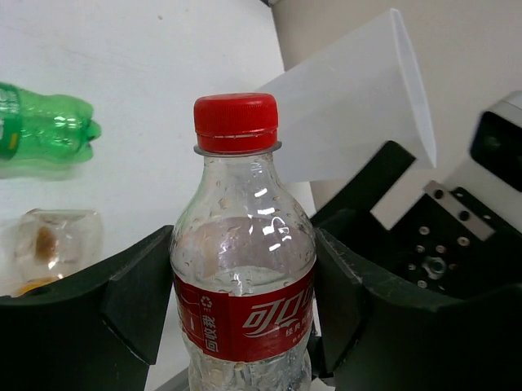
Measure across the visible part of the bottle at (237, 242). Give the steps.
Physical size ≈ 5.4 cm
Edge pixels: (173, 242), (313, 242)
Size in the image = 313 - 173 = 140 px
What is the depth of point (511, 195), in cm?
18.0
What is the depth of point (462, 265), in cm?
19.2
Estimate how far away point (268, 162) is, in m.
0.120
